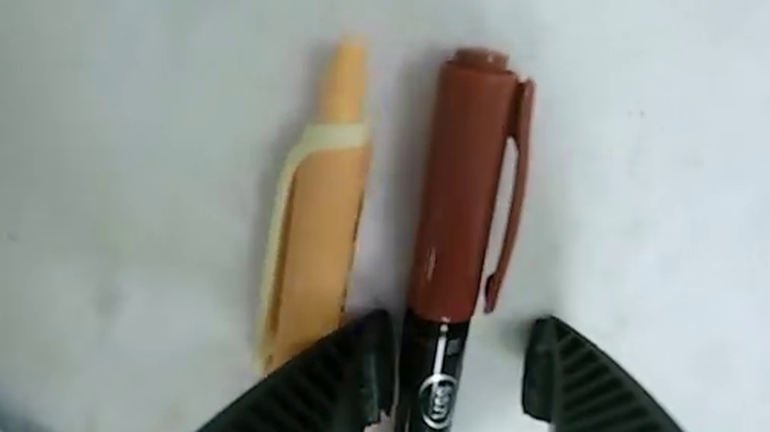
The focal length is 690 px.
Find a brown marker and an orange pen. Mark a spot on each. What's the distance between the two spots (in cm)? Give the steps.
Brown marker: pixel (465, 205), depth ≈ 12.6 cm
Orange pen: pixel (317, 220), depth ≈ 13.0 cm
Difference in the image plane ≈ 2.8 cm
Depth difference = 13.0 − 12.6 = 0.4 cm
Straight-line distance = √(difference in the image plane² + depth difference²) = √(2.8² + 0.4²) = 2.8 cm
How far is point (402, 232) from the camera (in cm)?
13.8
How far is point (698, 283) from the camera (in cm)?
14.3
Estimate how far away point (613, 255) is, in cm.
14.1
